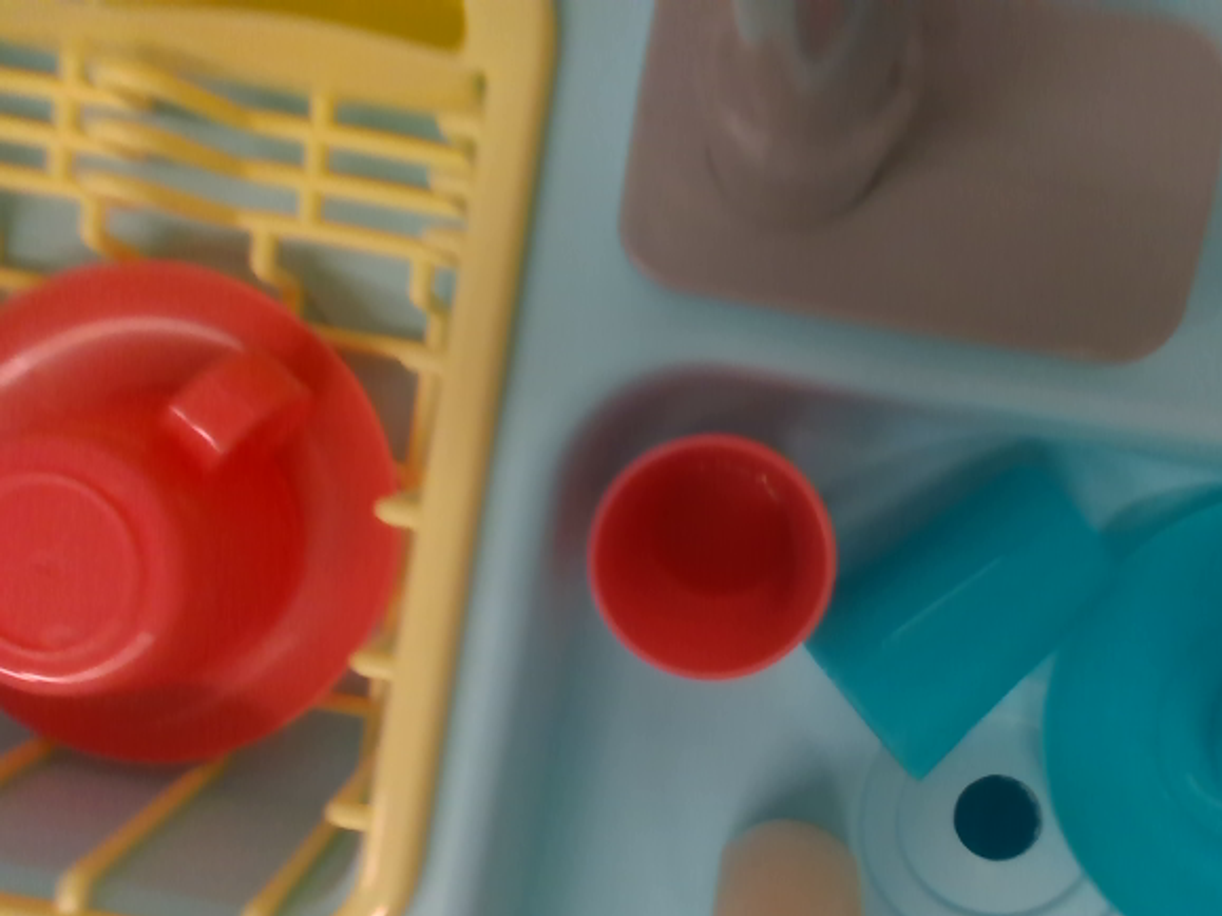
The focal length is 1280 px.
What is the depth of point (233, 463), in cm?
23.6
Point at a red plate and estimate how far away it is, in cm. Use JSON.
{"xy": [317, 613], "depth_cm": 25.5}
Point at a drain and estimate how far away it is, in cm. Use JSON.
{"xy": [997, 817], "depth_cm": 27.6}
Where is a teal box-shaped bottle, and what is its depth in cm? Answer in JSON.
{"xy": [955, 608], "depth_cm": 24.3}
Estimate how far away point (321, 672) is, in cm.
25.5
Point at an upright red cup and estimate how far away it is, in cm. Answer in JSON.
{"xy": [712, 556], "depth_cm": 26.8}
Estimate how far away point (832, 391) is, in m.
0.222
